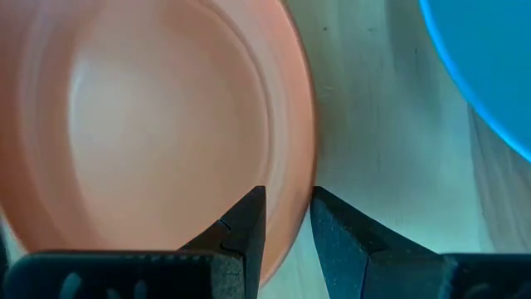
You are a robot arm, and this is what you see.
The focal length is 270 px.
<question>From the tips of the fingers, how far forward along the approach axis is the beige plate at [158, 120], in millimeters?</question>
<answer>46 millimeters</answer>
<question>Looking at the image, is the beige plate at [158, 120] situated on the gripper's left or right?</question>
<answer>left</answer>
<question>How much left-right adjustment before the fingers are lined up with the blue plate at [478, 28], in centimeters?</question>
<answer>5.8 centimeters to the right</answer>
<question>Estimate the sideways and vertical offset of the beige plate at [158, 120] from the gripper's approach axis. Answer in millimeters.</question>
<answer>70 millimeters to the left and 22 millimeters up</answer>
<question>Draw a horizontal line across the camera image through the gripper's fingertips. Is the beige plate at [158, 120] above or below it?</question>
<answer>above</answer>
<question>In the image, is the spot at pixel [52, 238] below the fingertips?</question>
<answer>yes</answer>
